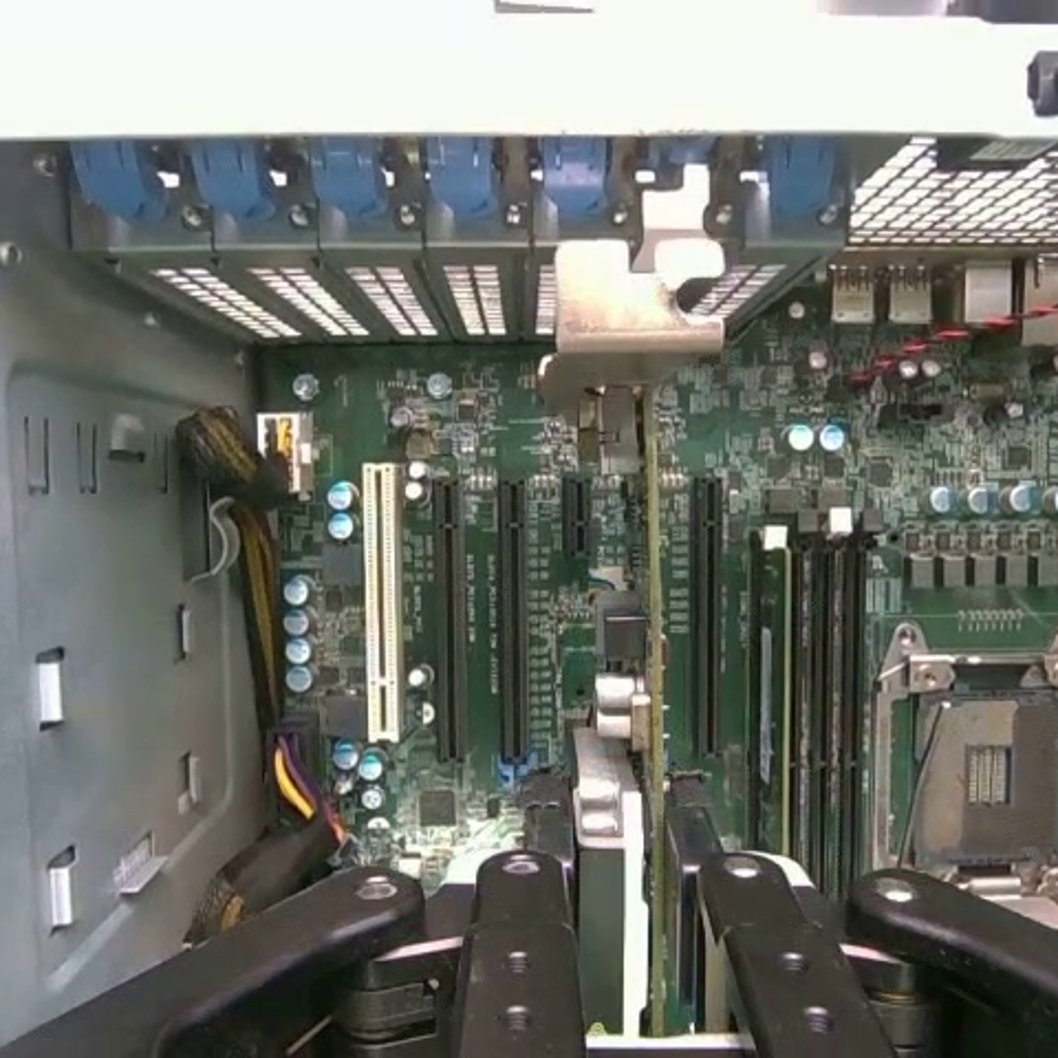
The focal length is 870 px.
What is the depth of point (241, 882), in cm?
21.4
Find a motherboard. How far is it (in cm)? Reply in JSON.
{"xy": [915, 488], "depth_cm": 28.1}
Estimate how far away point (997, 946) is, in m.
0.089
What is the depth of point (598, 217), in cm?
16.6
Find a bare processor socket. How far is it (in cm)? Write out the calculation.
Position in the image: (992, 772)
Endpoints: (985, 864), (995, 699)
Size in pixels = sqrt((995 - 985)^2 + (864 - 699)^2) = 165 px
True size: about 5.5 cm
Distance = focal length * true size / size in pixels = 870 * 5.5 / 165 = 29.0 cm
